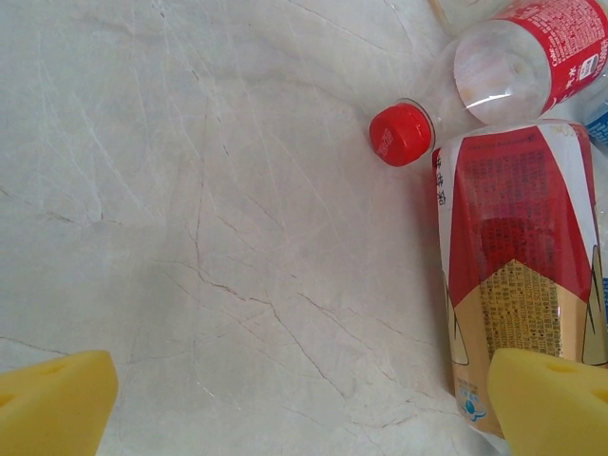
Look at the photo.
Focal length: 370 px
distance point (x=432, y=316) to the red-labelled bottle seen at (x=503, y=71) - 0.134 m.
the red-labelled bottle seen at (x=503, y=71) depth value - 0.189 m.
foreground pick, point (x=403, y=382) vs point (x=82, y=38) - Point (x=82, y=38).
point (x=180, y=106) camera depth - 0.174 m.
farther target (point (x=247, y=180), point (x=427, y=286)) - Point (x=427, y=286).
